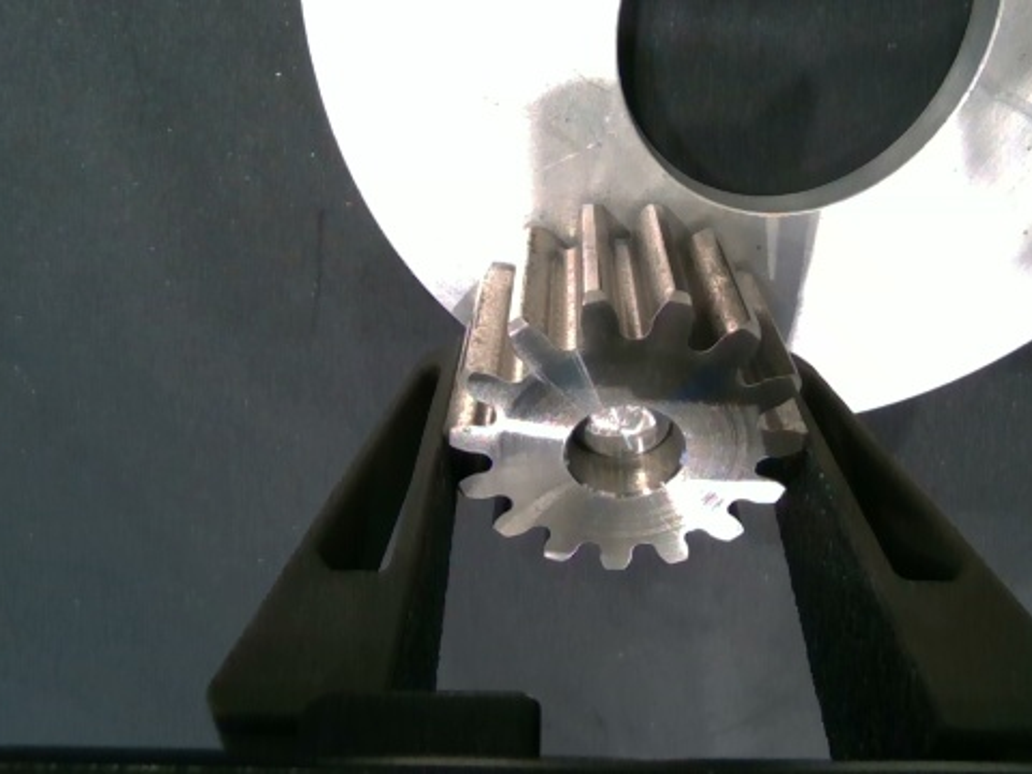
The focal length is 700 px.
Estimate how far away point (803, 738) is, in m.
0.217
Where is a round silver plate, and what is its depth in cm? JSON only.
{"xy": [929, 259], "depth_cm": 11.6}
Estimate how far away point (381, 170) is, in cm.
11.2
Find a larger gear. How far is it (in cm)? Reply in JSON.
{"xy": [624, 409], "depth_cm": 10.4}
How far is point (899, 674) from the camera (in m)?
0.070
